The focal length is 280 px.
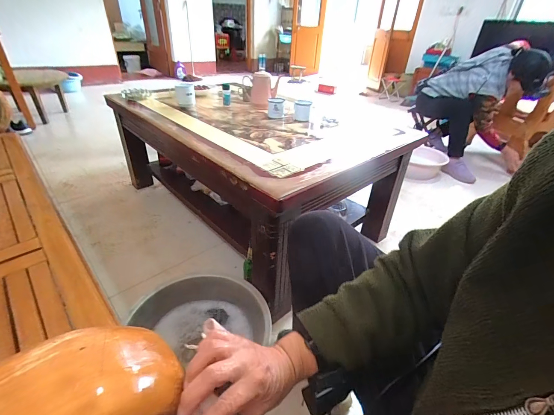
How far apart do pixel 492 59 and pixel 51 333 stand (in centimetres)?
268.1

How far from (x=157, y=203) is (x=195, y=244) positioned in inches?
14.37

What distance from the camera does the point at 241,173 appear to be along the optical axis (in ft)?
2.47

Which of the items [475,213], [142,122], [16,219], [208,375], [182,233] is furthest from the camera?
[182,233]

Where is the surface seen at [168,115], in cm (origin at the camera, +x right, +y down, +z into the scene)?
(-44.4, -38.0, 115.7)

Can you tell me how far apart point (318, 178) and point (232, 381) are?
556mm

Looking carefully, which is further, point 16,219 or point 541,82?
point 541,82

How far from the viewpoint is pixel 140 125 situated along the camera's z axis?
1209mm

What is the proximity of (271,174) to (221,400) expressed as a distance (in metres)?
0.56

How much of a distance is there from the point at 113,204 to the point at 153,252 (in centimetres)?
46.8

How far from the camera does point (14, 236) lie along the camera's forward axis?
743 millimetres

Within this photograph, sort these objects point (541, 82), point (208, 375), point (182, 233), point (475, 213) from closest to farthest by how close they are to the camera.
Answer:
point (208, 375)
point (475, 213)
point (182, 233)
point (541, 82)

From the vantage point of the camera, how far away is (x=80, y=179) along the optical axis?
1757mm

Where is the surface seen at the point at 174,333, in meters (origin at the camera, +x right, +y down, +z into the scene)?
(-0.325, 0.402, 0.897)

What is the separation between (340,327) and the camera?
36.1 centimetres

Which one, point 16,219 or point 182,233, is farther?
point 182,233

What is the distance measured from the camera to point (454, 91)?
7.295ft

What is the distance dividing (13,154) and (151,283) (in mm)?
800

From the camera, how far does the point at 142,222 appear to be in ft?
4.72

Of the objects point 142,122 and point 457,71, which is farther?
point 457,71

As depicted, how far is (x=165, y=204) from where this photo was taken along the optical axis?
158.4 centimetres

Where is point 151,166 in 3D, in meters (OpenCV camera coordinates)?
(-0.724, -0.236, 1.634)

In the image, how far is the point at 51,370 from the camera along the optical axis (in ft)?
0.79
